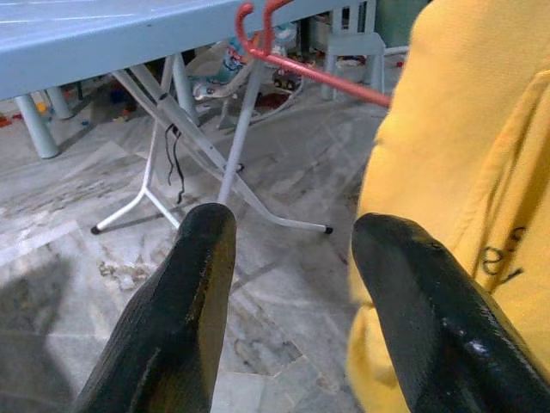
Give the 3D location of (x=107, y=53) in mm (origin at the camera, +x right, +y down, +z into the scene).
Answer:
(-184, -163, 376)

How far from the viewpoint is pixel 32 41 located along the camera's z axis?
33.5 cm

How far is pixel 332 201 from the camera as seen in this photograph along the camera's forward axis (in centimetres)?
124.5

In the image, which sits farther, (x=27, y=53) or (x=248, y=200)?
(x=248, y=200)

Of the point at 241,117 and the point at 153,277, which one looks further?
the point at 241,117

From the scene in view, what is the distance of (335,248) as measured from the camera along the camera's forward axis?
107.5 centimetres

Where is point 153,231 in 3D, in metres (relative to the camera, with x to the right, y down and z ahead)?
(-0.416, 0.087, 1.163)

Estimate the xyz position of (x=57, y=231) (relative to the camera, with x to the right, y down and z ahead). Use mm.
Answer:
(-746, 88, 1175)

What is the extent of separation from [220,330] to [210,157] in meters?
0.754

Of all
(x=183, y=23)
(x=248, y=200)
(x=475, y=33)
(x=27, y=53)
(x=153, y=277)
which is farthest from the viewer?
(x=248, y=200)

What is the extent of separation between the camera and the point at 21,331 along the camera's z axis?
0.894m

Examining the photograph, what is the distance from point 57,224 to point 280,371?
91.9 centimetres

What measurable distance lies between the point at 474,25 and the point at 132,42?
0.349 m

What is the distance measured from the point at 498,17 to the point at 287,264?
0.915 metres

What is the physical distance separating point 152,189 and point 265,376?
2.692 ft

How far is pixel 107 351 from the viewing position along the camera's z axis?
0.195 feet

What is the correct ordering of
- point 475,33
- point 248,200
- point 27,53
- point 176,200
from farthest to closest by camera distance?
point 176,200, point 248,200, point 27,53, point 475,33

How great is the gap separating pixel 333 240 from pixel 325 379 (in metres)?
0.425

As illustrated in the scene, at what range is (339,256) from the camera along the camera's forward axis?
3.436 feet

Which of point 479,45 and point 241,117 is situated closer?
point 479,45

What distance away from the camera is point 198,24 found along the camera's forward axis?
424 millimetres

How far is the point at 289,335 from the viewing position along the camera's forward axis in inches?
34.38

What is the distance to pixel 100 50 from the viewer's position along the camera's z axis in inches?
14.56
